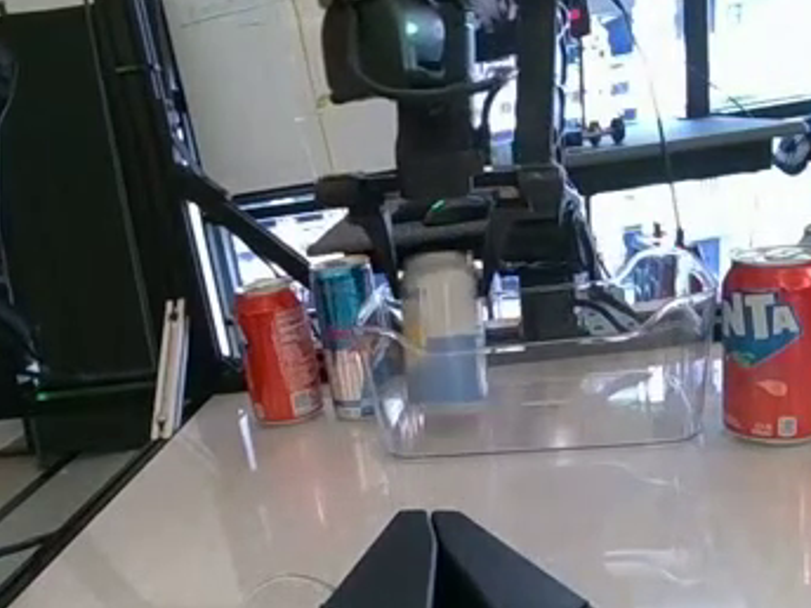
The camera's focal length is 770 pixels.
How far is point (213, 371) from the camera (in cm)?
82.6
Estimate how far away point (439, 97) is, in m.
0.51
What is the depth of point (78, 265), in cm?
124.4
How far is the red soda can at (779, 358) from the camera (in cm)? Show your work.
True size: about 12.5 cm
Opposite edges: (779, 248), (779, 441)
Size in the image = 441 - 248 = 193 px
Depth = focal length * true size / size in the image = 770 * 12.5 / 193 = 49.9 cm
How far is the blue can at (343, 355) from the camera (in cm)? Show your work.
True size: about 13.9 cm
Opposite edges: (343, 260), (343, 418)
Size in the image = 418 - 260 = 158 px
Depth = focal length * true size / size in the image = 770 * 13.9 / 158 = 67.7 cm
